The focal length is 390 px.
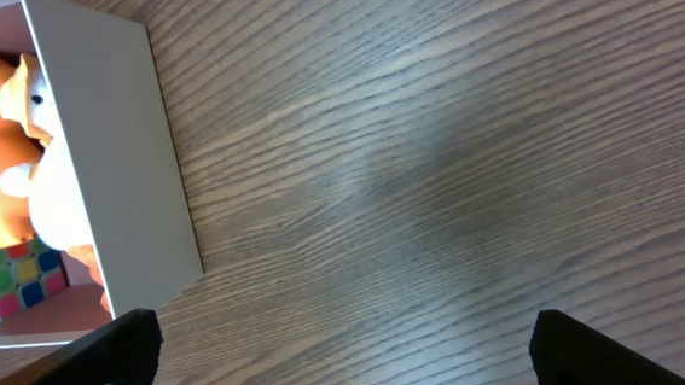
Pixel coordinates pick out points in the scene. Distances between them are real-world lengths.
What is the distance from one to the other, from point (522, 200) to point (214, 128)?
215mm

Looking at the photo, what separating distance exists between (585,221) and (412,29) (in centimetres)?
16.2

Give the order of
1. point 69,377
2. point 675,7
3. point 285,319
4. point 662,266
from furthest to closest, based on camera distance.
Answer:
point 285,319 > point 662,266 > point 675,7 > point 69,377

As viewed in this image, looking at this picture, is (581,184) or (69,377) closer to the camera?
(69,377)

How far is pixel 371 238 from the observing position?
0.275m

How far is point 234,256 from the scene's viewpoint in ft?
0.979

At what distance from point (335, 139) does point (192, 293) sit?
0.171 m

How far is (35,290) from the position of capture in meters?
0.305

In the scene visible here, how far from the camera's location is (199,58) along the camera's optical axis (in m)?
0.272

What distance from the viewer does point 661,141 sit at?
0.750 feet

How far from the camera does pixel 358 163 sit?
0.871 ft

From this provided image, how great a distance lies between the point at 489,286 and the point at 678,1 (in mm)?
195

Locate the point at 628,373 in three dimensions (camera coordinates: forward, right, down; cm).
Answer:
(6.4, 4.7, 3.0)

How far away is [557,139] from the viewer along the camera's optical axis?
0.784 feet

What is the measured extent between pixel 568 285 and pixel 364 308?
137 mm

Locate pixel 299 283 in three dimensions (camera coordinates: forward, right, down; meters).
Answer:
(0.292, -0.032, 0.067)

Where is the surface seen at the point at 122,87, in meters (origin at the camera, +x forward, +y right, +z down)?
(0.239, -0.136, -0.065)

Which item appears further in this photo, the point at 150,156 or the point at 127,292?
the point at 150,156

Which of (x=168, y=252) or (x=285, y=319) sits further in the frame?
(x=285, y=319)

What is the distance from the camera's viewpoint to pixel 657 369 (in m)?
0.064

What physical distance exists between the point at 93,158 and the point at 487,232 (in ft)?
0.788

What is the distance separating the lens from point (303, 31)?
0.255 meters

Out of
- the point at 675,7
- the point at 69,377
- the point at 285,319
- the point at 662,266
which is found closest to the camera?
the point at 69,377
